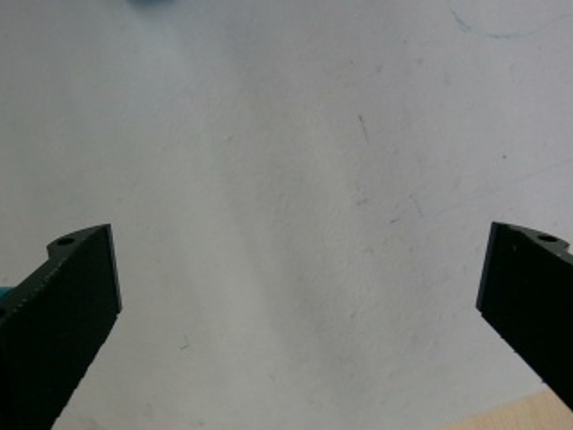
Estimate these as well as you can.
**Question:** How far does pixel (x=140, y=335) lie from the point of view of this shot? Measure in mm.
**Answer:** About 216 mm from the camera.

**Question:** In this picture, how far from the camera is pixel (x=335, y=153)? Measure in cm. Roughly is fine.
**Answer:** Somewhere near 21 cm.

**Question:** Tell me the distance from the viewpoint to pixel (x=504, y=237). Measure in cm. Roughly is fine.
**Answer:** The depth is 9 cm.

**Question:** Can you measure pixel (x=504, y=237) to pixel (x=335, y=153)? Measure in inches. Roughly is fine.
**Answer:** About 5 in apart.

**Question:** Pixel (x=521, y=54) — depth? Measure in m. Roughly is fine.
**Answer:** It's roughly 0.21 m from the lens.

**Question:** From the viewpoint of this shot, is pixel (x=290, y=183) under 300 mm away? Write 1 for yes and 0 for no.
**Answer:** 1

